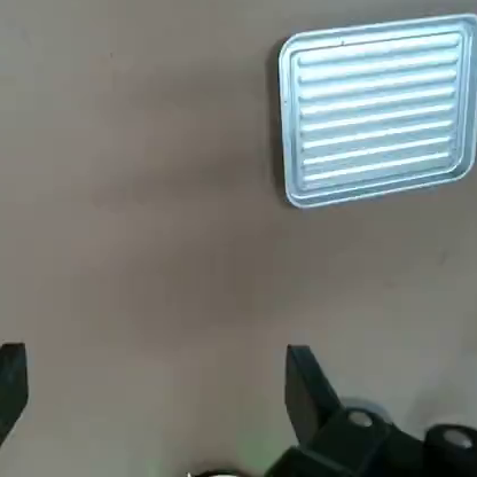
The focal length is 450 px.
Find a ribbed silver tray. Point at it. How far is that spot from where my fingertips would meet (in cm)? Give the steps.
Where the fingertips would meet: at (159, 352), depth ≈ 15.6 cm
Ribbed silver tray: at (381, 98), depth ≈ 52.4 cm
Forward = object depth - fingertip depth = 52.4 - 15.6 = 36.8 cm
Right of the fingertips ≈ 24.3 cm
Down from the fingertips ≈ -18.1 cm
Distance = √(forward² + right² + down²) = √(36.8² + 24.3² + (-18.1)²) = 47.7 cm
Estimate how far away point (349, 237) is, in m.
0.576
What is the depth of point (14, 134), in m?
0.461
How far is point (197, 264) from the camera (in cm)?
54.6
